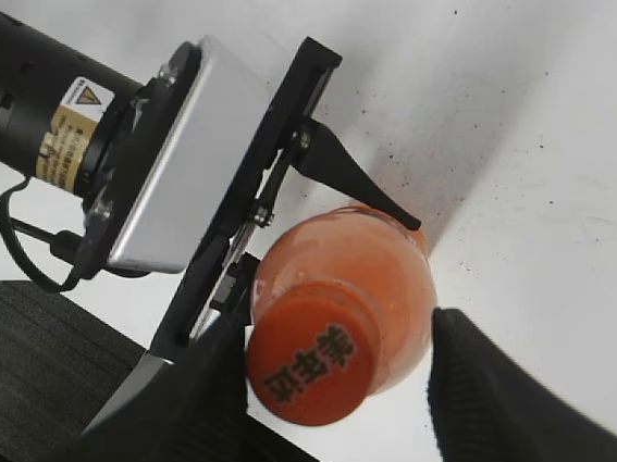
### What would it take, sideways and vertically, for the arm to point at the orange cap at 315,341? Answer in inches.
0.2 inches left, 0.3 inches up

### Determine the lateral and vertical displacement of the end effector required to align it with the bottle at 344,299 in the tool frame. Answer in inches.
0.0 inches right, 0.5 inches up

